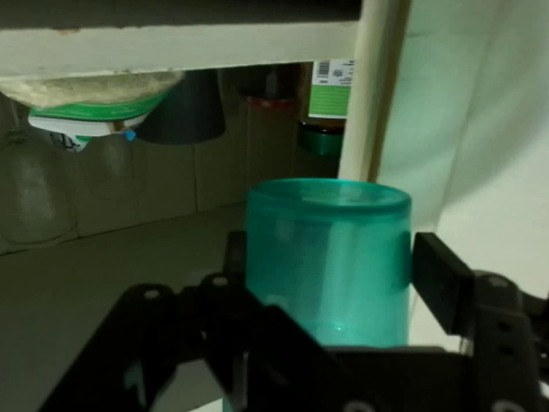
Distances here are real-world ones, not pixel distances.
Determine the distance from the spot at pixel [432, 360] to the spot at pixel [396, 372]. No need to be exact.
The distance of the spot at pixel [432, 360] from the spot at pixel [396, 372] is about 10 millimetres.

Distance, the spot at pixel [144, 87] to the spot at pixel [131, 242]? No need to be exact.
From the spot at pixel [144, 87] to the spot at pixel [131, 242] it is 348 millimetres.

Range to the spot at pixel [434, 200]? No need to be exact.
Measured from the camera, the spot at pixel [434, 200] is 256 millimetres away.

